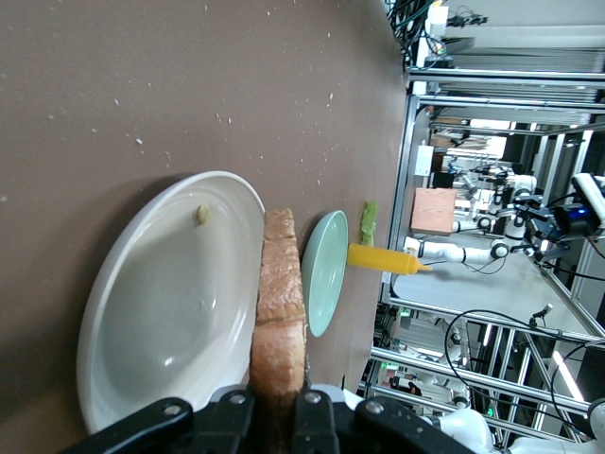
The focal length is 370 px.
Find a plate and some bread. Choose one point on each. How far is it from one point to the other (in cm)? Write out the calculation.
Plate: at (318, 303), depth ≈ 59.1 cm
Bread: at (278, 338), depth ≈ 12.5 cm
Offset across the image ≈ 8.5 cm
Depth offset = 59.1 - 12.5 = 46.6 cm
Straight-line distance = √(offset across the image² + depth offset²) = √(8.5² + 46.6²) = 47.4 cm
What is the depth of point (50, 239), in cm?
16.5
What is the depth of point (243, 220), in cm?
30.2
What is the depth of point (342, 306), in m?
0.845
